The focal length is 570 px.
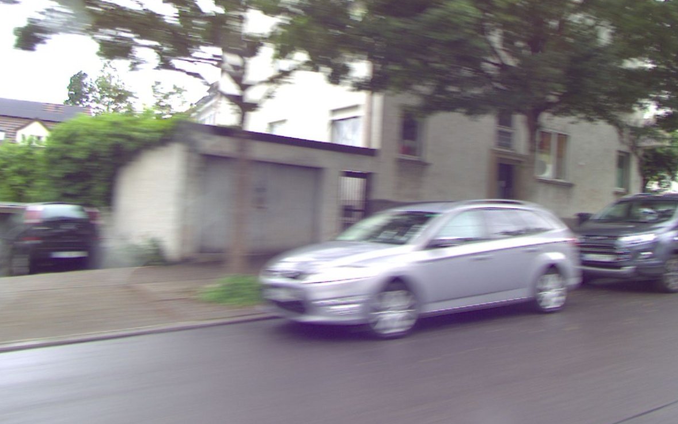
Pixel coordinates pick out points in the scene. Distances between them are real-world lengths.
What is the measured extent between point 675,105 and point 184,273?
1291 cm

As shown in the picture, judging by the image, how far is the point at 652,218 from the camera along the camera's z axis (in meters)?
10.4

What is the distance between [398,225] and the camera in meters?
8.52

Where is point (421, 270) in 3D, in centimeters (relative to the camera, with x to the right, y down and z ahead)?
(91, 62, 657)

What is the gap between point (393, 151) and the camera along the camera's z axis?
14906 mm

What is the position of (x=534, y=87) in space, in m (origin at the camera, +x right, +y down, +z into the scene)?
(4.08, -2.54, 12.35)

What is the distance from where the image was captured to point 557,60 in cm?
1174

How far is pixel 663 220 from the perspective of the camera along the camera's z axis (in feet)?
33.9

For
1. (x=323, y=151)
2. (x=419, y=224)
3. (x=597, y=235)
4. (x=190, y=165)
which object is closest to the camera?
(x=419, y=224)

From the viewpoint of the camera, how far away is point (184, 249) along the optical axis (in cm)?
1153

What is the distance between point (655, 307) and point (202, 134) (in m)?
8.36

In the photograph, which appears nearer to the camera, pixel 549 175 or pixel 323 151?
pixel 323 151

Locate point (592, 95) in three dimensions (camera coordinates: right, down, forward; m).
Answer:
(5.87, -2.62, 13.83)

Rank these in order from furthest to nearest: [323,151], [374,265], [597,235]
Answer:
1. [323,151]
2. [597,235]
3. [374,265]

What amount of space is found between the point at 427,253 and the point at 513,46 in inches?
237

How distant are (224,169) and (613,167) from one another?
51.7 feet

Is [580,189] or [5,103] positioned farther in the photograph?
[5,103]

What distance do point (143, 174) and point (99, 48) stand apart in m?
3.46

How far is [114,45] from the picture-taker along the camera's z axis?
9524 mm

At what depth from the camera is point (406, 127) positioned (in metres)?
19.1

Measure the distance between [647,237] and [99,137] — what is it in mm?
11723

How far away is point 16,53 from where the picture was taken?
7967 millimetres

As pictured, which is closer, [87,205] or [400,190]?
[87,205]
